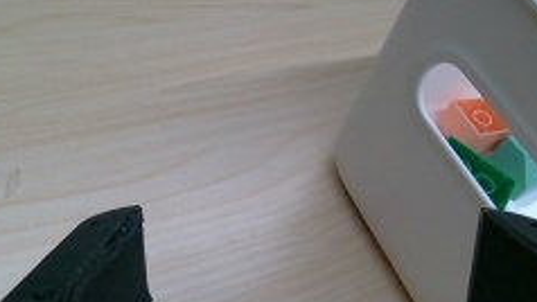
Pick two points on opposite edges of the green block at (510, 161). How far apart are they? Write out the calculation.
Real size ≈ 3.4 cm
Edges: (500, 145), (530, 190)
Size in the image = √((530 − 500)² + (190 − 145)²) = 54 px
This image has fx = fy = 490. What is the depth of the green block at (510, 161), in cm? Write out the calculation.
Depth = focal length × real size / size in the image = 490 × 3.4 / 54 = 30.9 cm
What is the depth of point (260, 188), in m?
0.271
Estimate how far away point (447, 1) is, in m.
0.181
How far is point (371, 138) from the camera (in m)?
0.239
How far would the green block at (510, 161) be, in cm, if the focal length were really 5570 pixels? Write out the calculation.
Depth = focal length × real size / size in the image = 5570 × 3.4 / 54 = 350.7 cm
